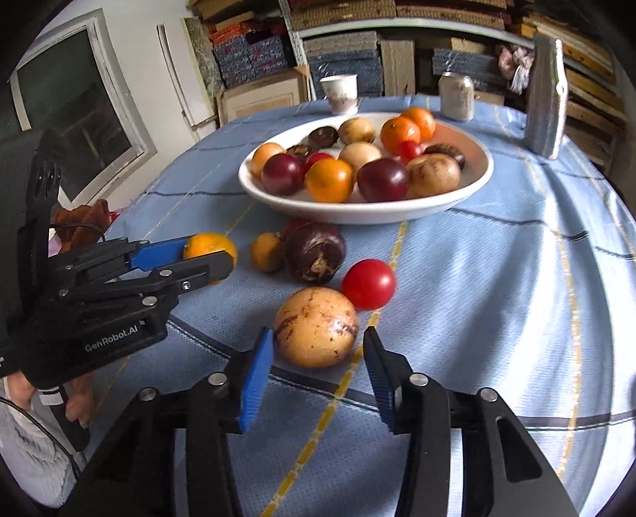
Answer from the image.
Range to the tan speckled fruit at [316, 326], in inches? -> Approx. 4.4 inches
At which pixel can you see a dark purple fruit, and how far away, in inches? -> [316, 253], 5.9 inches
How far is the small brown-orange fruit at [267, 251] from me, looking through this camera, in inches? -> Approx. 6.6 inches
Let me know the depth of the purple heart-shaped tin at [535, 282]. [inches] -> I can't tell, because I don't see any purple heart-shaped tin.
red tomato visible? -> Yes
